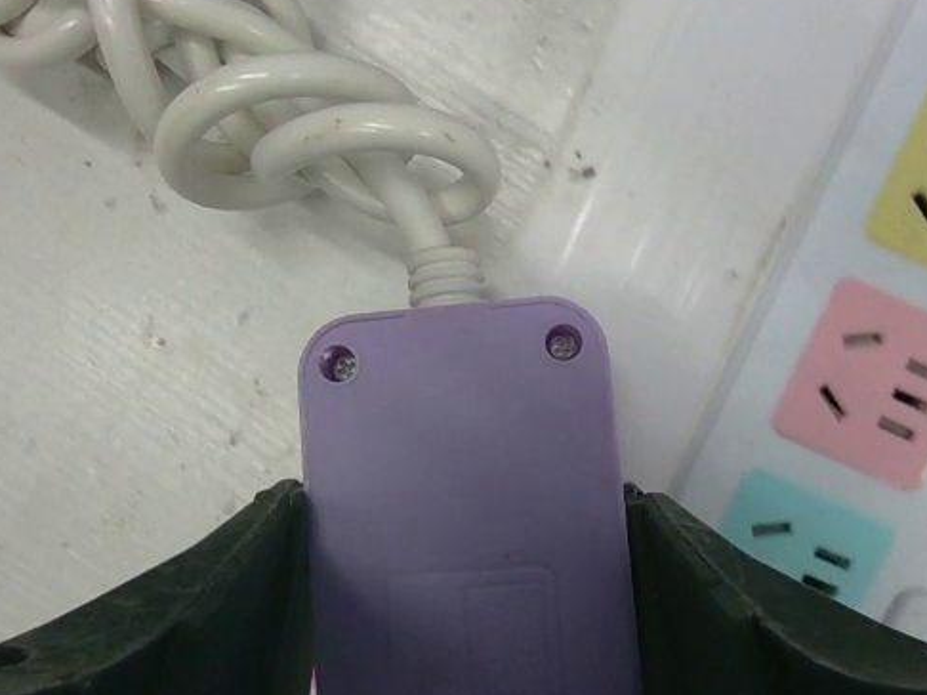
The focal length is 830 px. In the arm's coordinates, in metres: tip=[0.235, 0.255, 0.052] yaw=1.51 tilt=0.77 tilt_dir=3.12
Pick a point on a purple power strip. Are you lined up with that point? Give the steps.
Purple power strip: pixel (458, 457)
Where the gripper would land if it went straight down: (471, 499)
Gap right in the picture ≈ -0.001 m
Gap up in the picture ≈ 0.011 m
Picture right, in the arm's axes = (cos(yaw), sin(yaw)) = (cos(1.51), sin(1.51)) = (0.061, 0.998)
Picture up, in the arm's axes = (-sin(yaw), cos(yaw)) = (-0.998, 0.061)
Move = gap right × picture right + gap up × picture up = -0.001 × (0.061, 0.998) + 0.011 × (-0.998, 0.061) = (-0.011, 0.000) m
Goal = tip + move = (0.235, 0.255) + (-0.011, 0.000) = (0.224, 0.255) m
Length of the move = √((-0.011)² + 0.000²) = 0.011 m
Lined up (within 0.02 m)? 0.011 < 0.02, so yes
